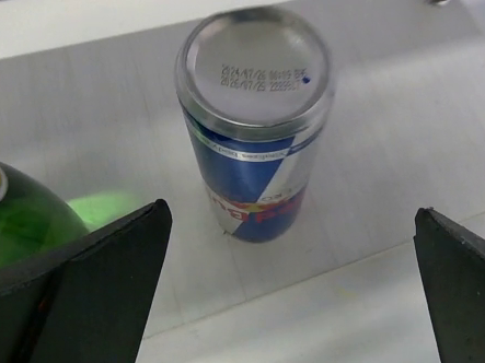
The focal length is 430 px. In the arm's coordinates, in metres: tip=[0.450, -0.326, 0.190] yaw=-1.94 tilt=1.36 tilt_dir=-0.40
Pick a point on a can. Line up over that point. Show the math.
Can: at (255, 88)
Where the gripper would land: (271, 279)
Error right in the picture ~ -0.015 m
Error up in the picture ~ 0.027 m
Picture right, in the arm's axes = (cos(yaw), sin(yaw)) = (cos(-1.94), sin(-1.94)) = (-0.361, -0.933)
Picture up, in the arm's axes = (-sin(yaw), cos(yaw)) = (0.933, -0.361)
Move = error right * picture right + error up * picture up = -0.015 * (-0.361, -0.933) + 0.027 * (0.933, -0.361) = (0.031, 0.004) m
New position = tip + move = (0.450, -0.326) + (0.031, 0.004) = (0.481, -0.322) m
Length of the move = sqrt(0.031**2 + 0.004**2) = 0.031 m
Lined up before the move (within 0.02 m)? 0.031 >= 0.02, so no
